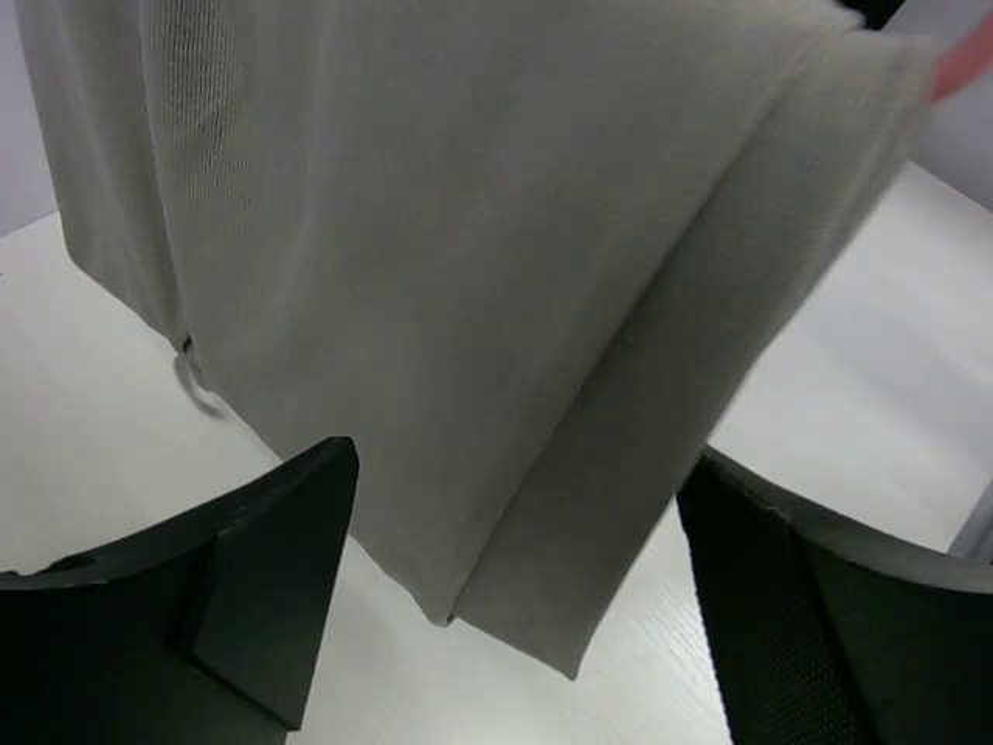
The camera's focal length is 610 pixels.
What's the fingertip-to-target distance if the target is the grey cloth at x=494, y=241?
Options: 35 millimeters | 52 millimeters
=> 52 millimeters
